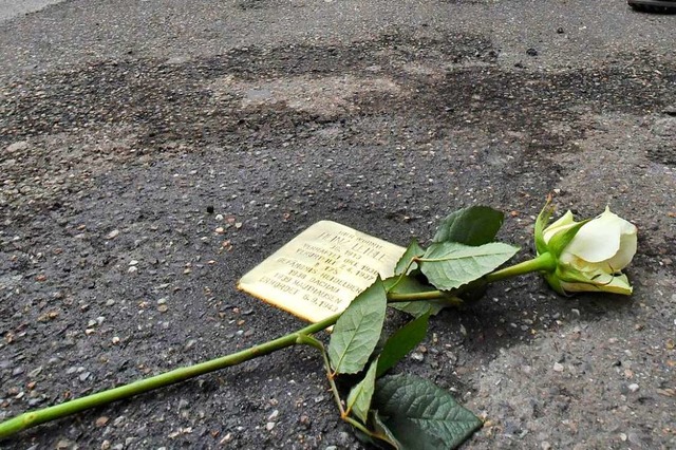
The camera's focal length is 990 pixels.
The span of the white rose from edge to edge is 0.06 m.
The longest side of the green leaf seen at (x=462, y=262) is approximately 0.06 m.
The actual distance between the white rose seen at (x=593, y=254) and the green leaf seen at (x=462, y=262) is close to 0.08 m.
